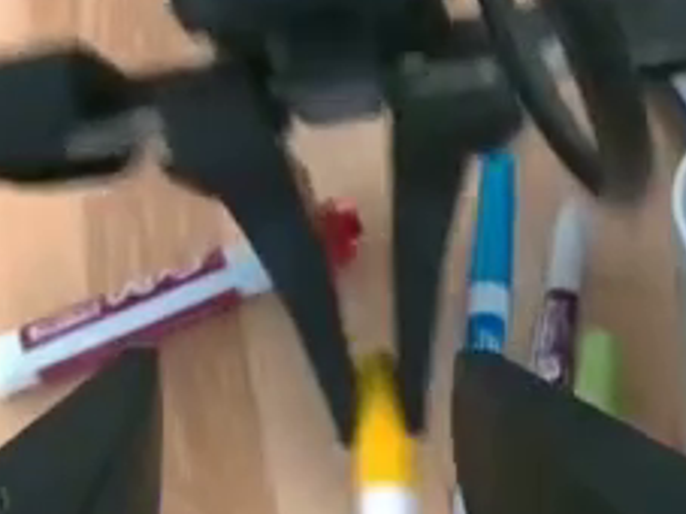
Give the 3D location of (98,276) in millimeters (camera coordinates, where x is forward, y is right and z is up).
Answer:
(309, -79, -6)

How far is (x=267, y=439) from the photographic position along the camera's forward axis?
0.267 m

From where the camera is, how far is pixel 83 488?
0.071 m

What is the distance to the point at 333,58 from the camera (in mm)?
214

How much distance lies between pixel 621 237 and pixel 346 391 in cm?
10.3

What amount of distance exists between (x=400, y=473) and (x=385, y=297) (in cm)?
7.4

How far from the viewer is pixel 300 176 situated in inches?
9.04

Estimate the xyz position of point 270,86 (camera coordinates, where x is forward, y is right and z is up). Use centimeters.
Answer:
(22.3, -1.7, 3.9)

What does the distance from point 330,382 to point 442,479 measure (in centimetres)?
4.3

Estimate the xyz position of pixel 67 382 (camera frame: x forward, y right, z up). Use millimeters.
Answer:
(287, -83, -37)

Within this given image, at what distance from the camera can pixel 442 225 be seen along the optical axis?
0.223 meters

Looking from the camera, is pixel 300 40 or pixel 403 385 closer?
pixel 300 40

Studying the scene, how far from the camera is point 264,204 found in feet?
0.730

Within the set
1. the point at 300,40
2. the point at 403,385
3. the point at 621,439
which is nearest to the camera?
the point at 621,439

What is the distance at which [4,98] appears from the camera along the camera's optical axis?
215 mm

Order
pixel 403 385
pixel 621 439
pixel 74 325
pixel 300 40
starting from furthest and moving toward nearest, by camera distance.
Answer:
pixel 74 325, pixel 403 385, pixel 300 40, pixel 621 439

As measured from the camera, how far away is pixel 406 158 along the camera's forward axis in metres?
0.217

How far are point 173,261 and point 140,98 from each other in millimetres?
86

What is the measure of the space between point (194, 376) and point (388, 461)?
0.078m

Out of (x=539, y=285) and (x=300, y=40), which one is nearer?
(x=300, y=40)

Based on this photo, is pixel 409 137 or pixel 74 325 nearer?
pixel 409 137

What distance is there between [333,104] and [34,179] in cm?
8.7

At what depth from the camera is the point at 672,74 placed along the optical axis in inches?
10.04
